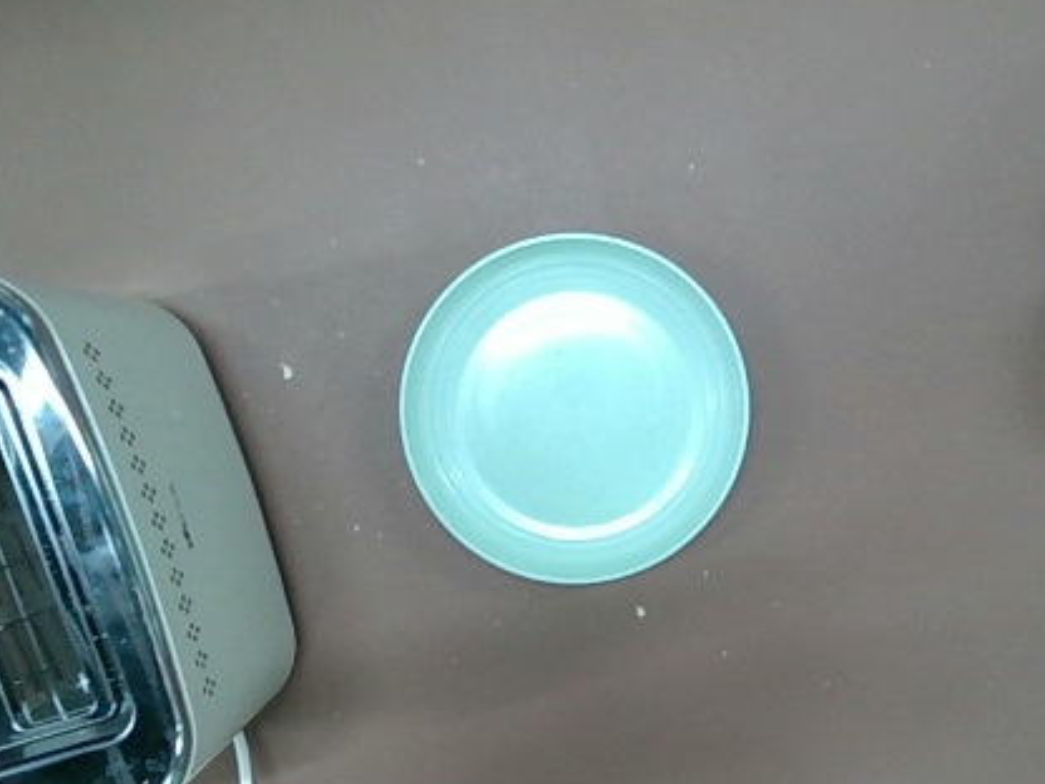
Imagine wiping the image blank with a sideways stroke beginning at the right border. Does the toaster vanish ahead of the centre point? No
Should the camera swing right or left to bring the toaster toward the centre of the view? Left
